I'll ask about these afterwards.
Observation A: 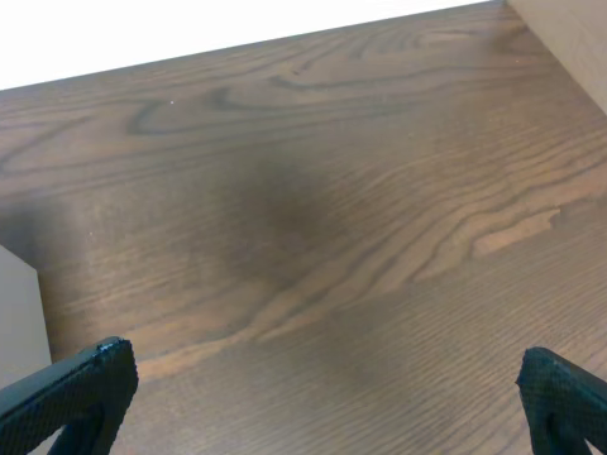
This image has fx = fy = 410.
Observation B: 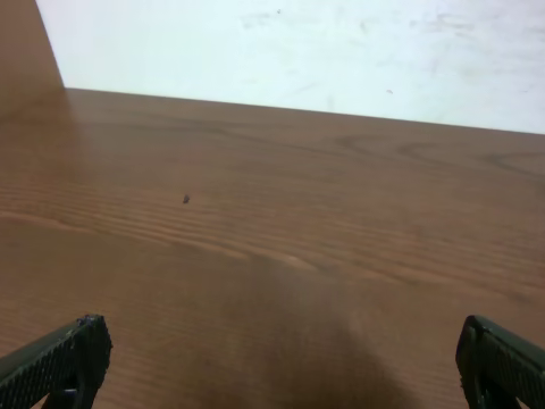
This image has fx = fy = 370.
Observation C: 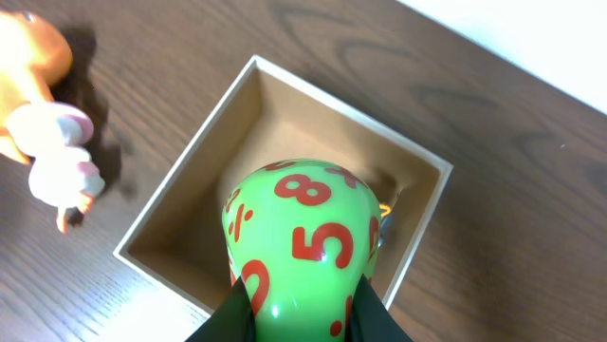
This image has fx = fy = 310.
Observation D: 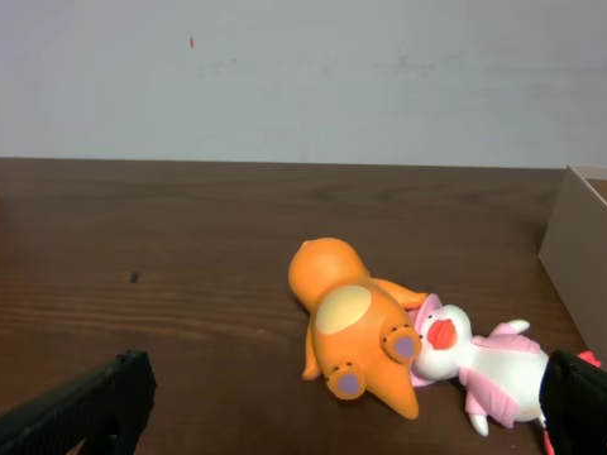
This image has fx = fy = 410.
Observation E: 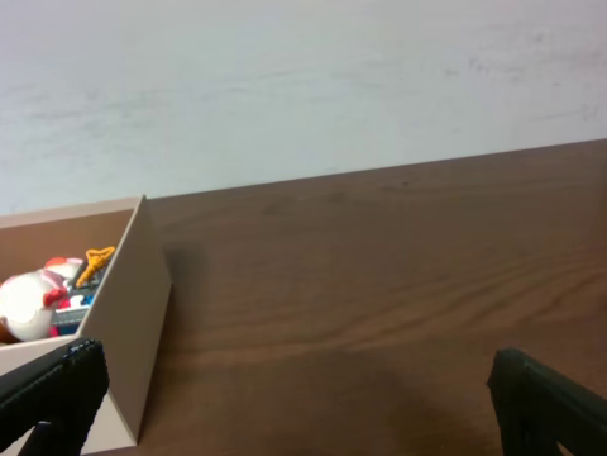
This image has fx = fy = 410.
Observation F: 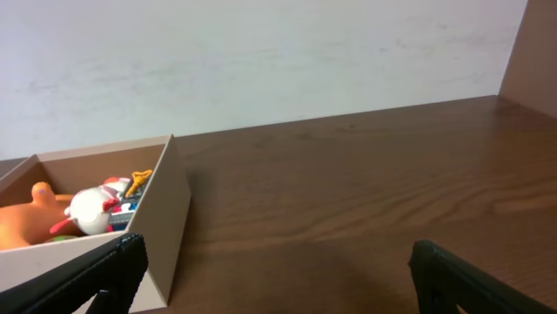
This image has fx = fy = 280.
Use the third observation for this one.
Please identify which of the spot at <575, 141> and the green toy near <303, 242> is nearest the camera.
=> the green toy near <303, 242>
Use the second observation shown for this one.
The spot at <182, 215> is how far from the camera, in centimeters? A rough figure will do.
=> 39 cm
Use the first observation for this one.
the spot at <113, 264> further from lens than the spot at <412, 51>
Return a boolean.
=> false
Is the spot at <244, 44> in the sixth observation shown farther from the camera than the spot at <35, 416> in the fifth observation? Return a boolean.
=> true
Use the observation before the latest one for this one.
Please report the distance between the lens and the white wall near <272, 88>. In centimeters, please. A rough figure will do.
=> 55 cm
